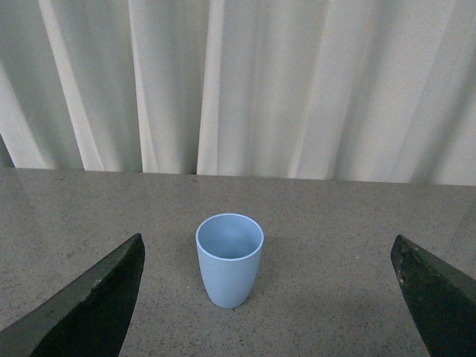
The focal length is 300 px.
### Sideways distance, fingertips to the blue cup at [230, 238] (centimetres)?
left by 1.7 cm

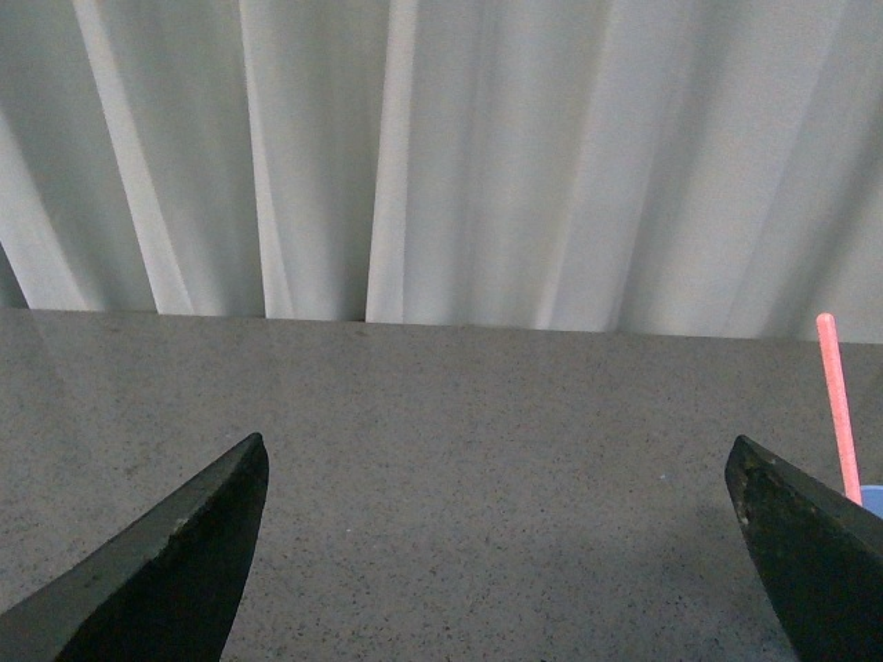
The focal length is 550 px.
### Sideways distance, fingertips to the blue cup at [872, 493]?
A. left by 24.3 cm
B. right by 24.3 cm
B

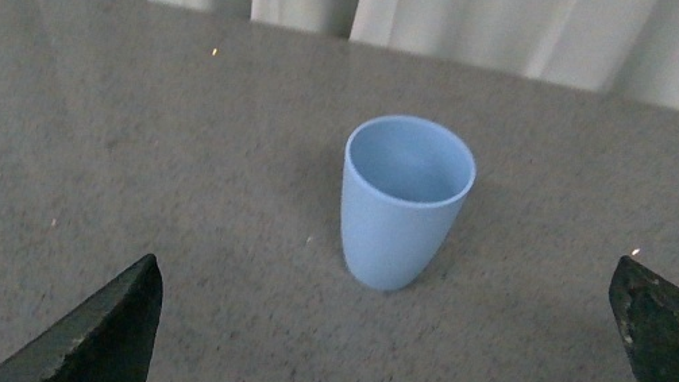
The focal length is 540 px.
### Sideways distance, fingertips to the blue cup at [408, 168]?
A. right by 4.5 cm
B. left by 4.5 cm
A

